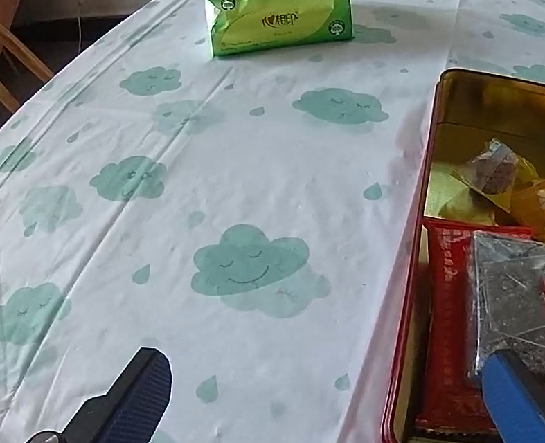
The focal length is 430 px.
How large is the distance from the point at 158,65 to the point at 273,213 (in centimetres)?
23.7

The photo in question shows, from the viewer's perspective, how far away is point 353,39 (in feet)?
1.23

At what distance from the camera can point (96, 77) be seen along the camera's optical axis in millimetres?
408

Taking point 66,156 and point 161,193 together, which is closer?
point 161,193

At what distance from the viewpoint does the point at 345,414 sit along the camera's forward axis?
181 mm

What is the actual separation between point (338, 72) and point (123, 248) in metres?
0.22

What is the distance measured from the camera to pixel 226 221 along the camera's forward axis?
26.1cm

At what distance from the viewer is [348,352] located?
7.83 inches

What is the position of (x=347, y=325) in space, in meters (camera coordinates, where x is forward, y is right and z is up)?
(0.208, 0.037, -0.052)

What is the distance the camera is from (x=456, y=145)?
0.881 ft

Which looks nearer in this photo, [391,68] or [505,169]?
[505,169]

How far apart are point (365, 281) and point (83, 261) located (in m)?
0.18

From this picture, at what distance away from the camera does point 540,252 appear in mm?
150

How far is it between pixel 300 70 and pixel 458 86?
0.14m

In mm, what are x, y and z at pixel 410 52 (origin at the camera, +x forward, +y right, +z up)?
(352, 121, 155)

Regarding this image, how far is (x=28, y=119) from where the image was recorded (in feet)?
1.27

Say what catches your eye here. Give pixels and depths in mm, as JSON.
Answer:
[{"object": "tablecloth", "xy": [226, 154], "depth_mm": 299}, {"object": "green tissue pack", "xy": [276, 3], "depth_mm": 351}]

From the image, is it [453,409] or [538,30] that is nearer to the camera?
[453,409]
